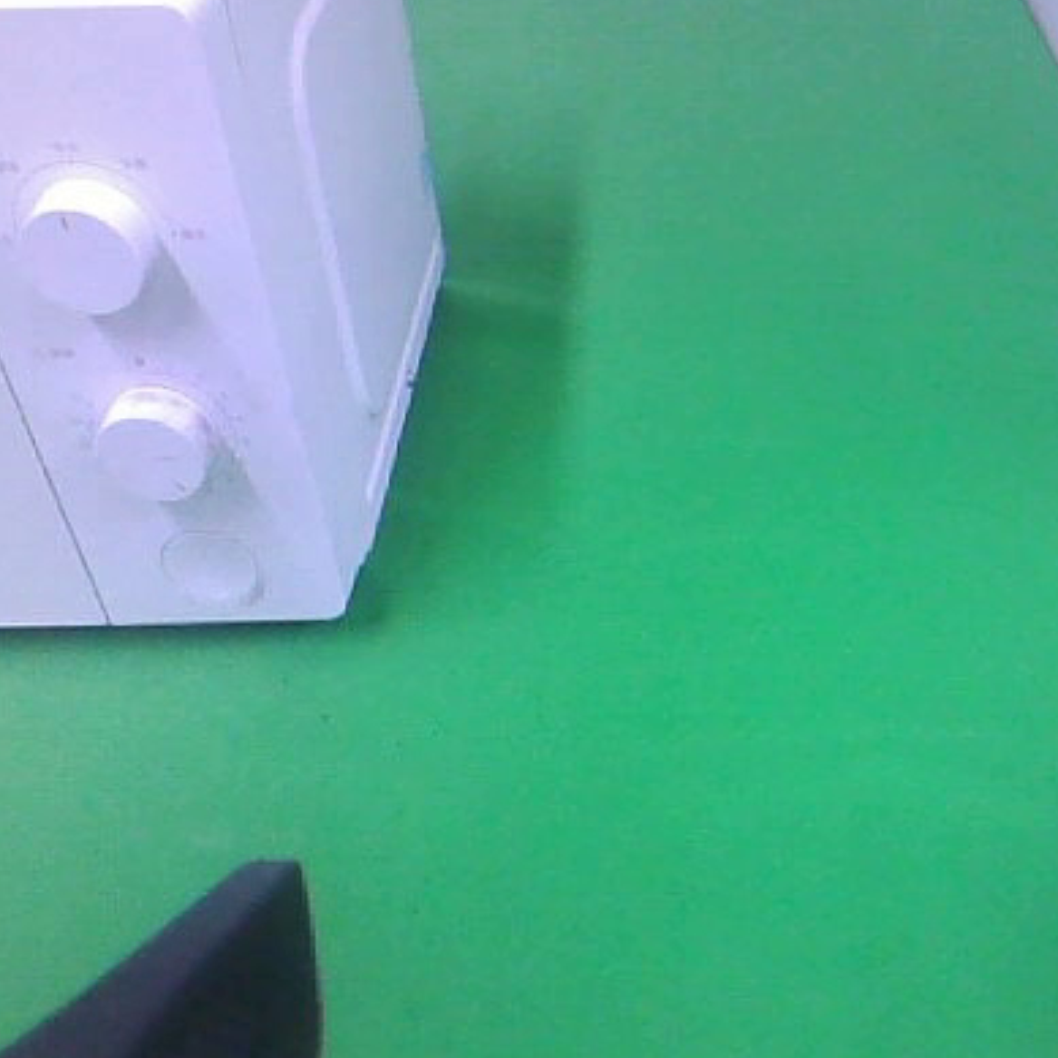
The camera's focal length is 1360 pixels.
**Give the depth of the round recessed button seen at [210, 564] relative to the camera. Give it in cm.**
Somewhere near 51.0 centimeters.

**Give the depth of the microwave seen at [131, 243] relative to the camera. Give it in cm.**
Somewhere near 40.8 centimeters.

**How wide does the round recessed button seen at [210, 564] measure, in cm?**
Just about 3.4 centimeters.

